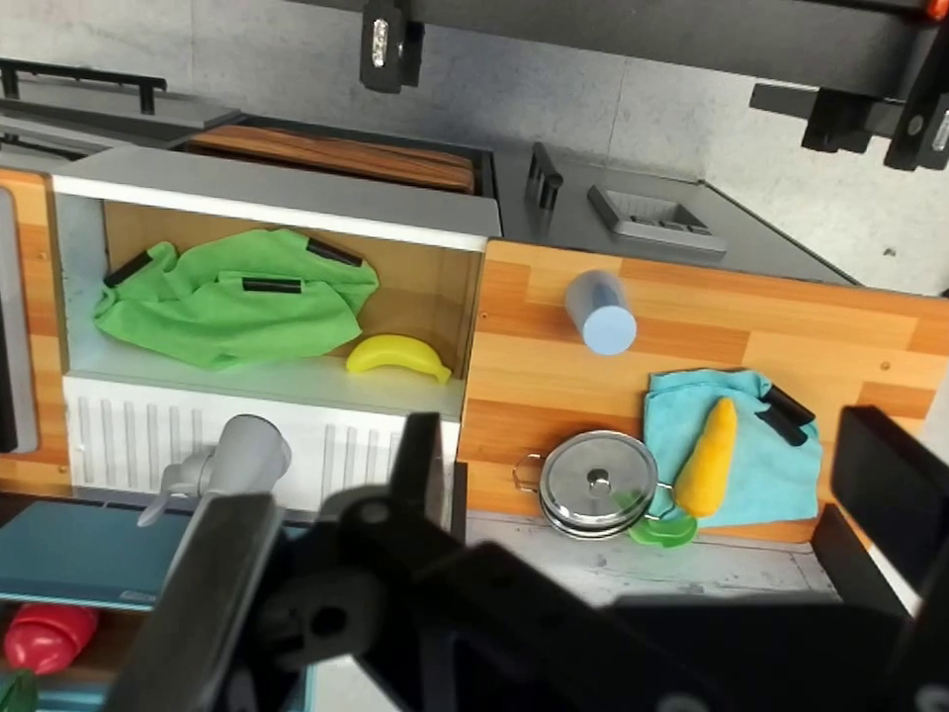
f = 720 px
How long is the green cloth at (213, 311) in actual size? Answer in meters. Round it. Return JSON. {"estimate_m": 0.25}
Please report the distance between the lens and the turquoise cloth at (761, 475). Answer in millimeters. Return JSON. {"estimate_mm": 623}
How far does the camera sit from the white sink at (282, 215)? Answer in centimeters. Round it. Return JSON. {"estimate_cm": 57}
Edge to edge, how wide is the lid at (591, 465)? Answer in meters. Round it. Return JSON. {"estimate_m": 0.10}
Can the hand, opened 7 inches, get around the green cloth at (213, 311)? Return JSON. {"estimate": true}
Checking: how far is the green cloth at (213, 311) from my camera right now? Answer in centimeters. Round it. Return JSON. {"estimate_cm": 64}
